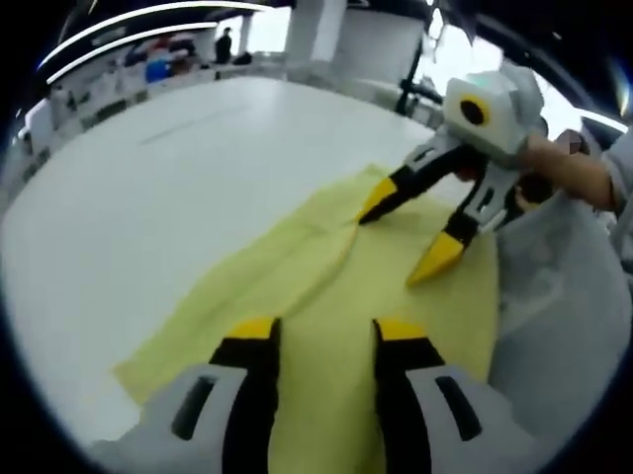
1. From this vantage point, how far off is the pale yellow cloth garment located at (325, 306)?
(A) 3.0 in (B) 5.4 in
B
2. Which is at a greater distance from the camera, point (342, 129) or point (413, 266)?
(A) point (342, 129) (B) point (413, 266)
A
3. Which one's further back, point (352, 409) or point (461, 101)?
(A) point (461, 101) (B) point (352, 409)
A
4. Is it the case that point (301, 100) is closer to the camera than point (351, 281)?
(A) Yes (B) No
B
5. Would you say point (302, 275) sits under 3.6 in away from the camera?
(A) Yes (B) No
B
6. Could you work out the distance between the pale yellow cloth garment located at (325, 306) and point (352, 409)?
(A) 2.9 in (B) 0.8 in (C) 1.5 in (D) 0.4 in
A
